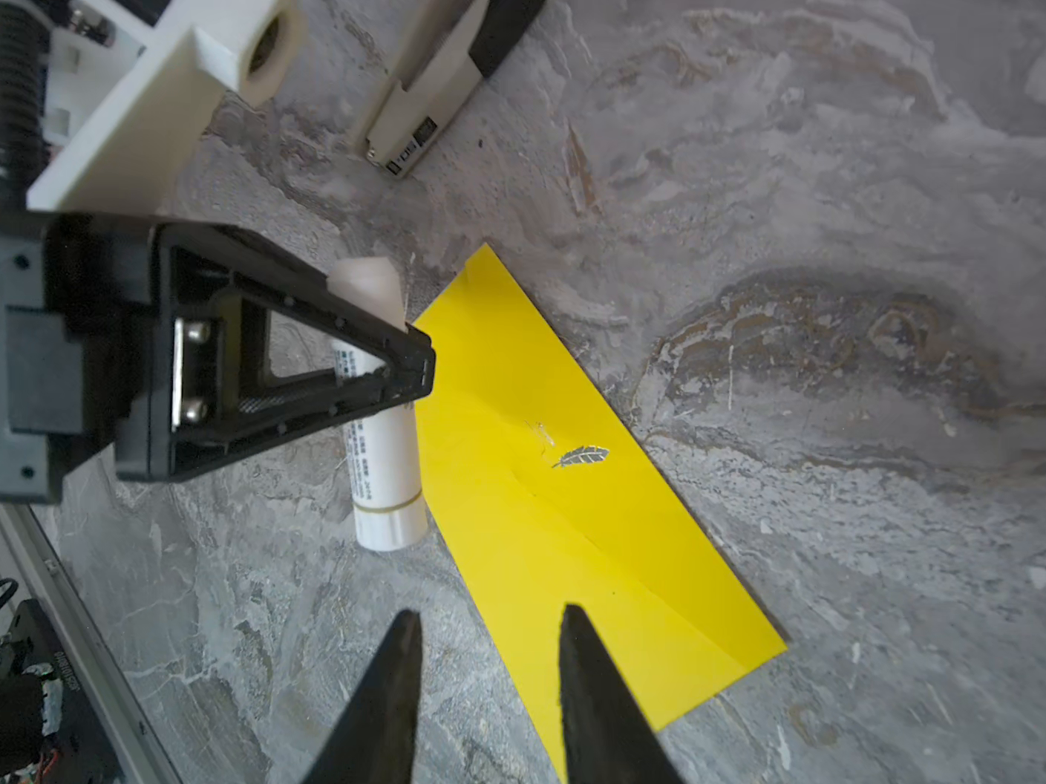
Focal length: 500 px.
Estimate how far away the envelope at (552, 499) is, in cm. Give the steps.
Actual size ~ 10.8 cm
Edge pixels: (456, 561), (639, 445)
Size in the image = sqrt((639 - 456)**2 + (561 - 445)**2) = 217 px
Depth = focal length * actual size / size in the image = 500 * 10.8 / 217 = 24.9 cm
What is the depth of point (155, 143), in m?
0.143
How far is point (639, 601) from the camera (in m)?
0.211
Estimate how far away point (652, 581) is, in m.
0.210
